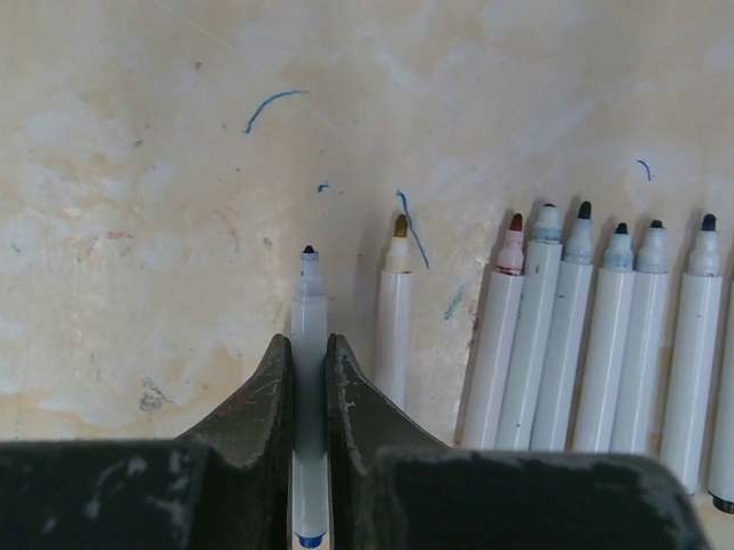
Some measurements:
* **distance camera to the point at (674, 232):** 5.8 inches
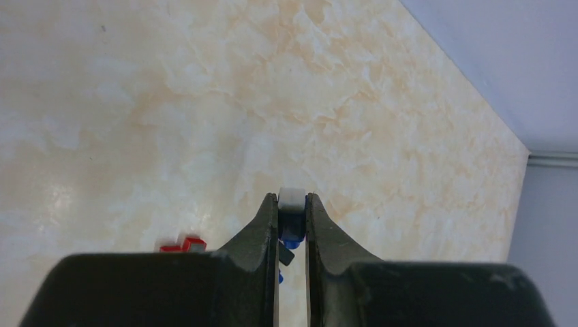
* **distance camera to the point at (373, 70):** 12.6 inches
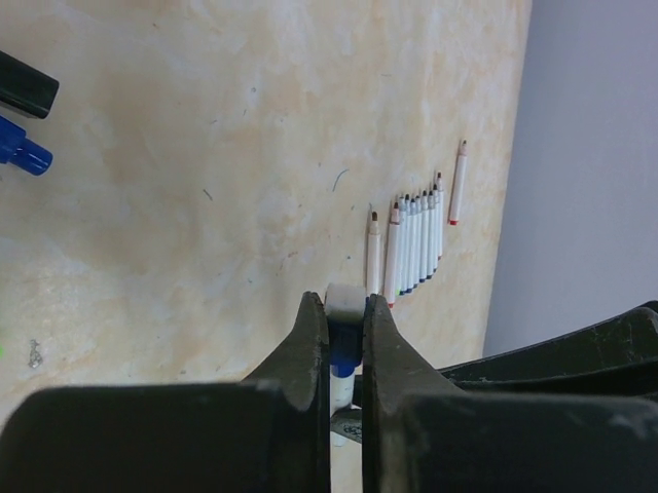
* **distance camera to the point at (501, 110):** 21.0 inches
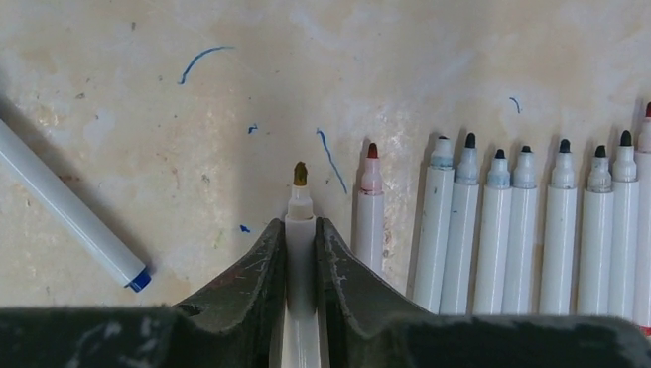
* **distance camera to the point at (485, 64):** 5.7 inches
